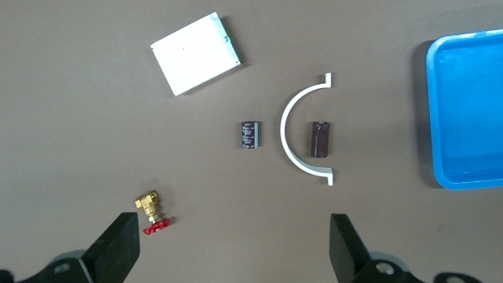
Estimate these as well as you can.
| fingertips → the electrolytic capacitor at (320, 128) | 0.425 metres |
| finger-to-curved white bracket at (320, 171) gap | 0.439 metres |
